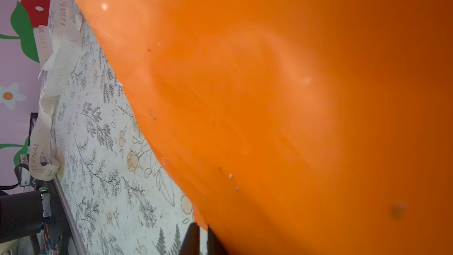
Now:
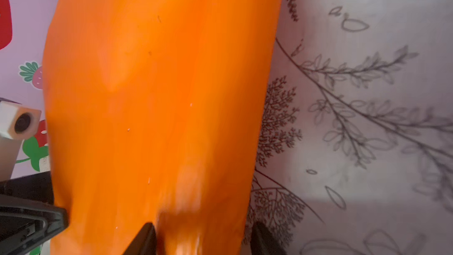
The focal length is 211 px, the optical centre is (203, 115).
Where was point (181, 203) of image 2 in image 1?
moved
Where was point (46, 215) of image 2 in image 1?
moved
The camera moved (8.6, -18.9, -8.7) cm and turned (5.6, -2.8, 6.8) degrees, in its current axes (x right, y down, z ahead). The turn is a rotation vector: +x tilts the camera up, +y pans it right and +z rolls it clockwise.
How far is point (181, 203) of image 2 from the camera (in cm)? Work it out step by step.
Same point in image 1: it moved, so can't triangulate
Depth by eye ≈ 8.5 cm
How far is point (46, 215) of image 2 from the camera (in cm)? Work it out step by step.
Same point in image 1: it moved, so can't triangulate
Depth by eye ≈ 15.1 cm
